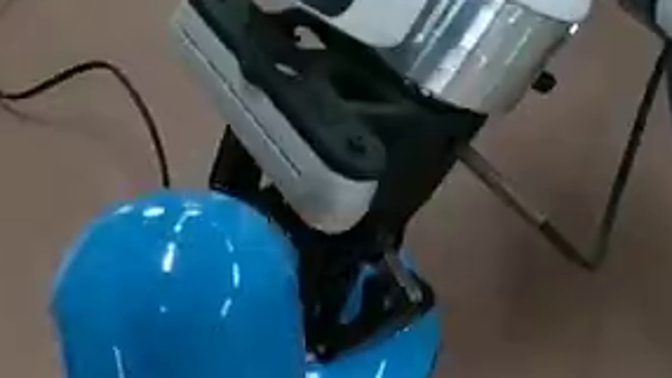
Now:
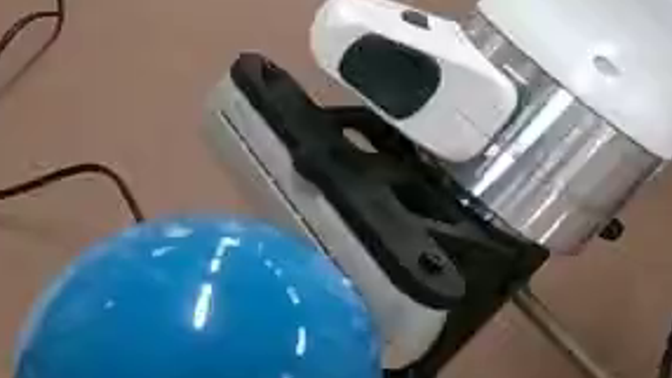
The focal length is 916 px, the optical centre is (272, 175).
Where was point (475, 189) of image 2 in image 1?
[406, 70]
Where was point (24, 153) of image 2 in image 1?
[41, 54]
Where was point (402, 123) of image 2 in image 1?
[335, 20]
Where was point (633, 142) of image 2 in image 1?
[539, 13]
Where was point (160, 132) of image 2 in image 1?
[160, 20]
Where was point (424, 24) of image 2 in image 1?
out of view
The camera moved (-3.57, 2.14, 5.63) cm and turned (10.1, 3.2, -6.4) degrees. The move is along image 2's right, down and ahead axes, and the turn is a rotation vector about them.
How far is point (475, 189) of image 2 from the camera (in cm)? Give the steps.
Match in image 1: (406, 70)
Lens distortion: small
With the camera's turn undone = (406, 70) rotated by (-10.1, -3.2, 6.4) degrees = (355, 244)
Disparity in x = 355 - 475 = -120 px
Pixels from centre = 355 - 272 = 83 px
Depth = (focal length × move right - pixels from centre × move ahead) / disparity = (916 × (-3.57) - 83 × 5.63) / (-120) = (-3270.12 - 467.29) / (-120) = -3737.41 / (-120) = 31.1 cm
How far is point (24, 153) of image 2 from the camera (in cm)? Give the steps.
Match in image 1: (41, 54)
Lens distortion: small
With the camera's turn undone = (41, 54) rotated by (-10.1, -3.2, 6.4) degrees = (-6, 187)
Disparity in y = 187 - 153 = 34 px
Pixels from centre = 187 - 175 = 12 px
Depth = (focal length × move down - pixels from centre × move ahead) / disparity = (916 × 2.14 - 12 × 5.63) / 34 = (1960.24 - 67.56) / 34 = 1892.68 / 34 = 55.7 cm
